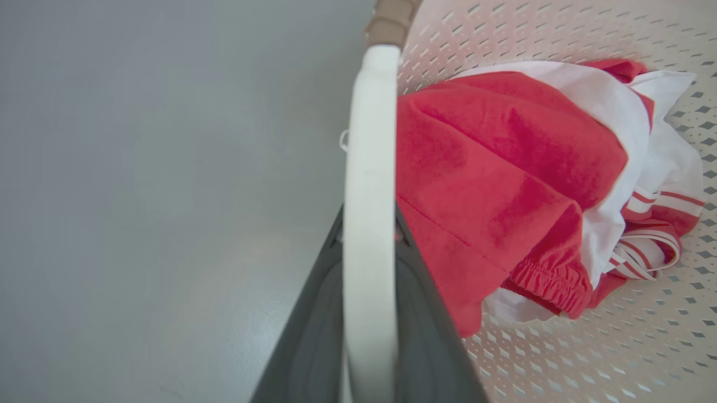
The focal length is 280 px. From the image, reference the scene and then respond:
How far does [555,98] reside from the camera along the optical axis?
0.532 feet

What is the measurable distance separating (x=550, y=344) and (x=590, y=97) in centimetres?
15.8

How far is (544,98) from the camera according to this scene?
0.532ft

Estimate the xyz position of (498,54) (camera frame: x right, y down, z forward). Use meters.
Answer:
(0.089, -0.094, 0.171)

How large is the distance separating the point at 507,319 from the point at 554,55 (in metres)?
0.183

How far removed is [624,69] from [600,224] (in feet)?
0.388

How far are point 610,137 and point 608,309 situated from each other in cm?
12.5

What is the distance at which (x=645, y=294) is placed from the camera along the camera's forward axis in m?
0.196

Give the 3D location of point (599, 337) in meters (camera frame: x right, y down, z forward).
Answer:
(0.154, 0.088, 0.172)

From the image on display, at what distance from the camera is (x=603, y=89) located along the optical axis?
0.166 metres

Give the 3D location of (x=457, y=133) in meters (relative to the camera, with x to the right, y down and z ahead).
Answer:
(0.050, -0.035, 0.140)

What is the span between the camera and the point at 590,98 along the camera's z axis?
0.166 m

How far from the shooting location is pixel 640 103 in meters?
0.167

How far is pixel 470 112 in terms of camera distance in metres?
0.147

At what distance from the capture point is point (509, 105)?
5.95 inches

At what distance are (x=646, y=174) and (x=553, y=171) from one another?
9.5cm

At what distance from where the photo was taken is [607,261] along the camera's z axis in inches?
6.87
